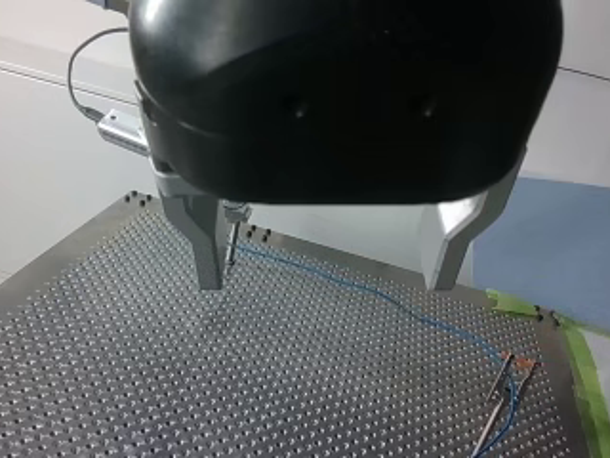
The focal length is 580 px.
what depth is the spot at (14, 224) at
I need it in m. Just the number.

1.76

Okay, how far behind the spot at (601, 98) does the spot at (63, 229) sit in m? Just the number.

0.31

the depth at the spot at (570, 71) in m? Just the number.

1.41

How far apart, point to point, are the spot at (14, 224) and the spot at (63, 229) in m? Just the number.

0.17

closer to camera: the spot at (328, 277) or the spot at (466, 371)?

spot at (466, 371)

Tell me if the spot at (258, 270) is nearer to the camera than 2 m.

Yes.

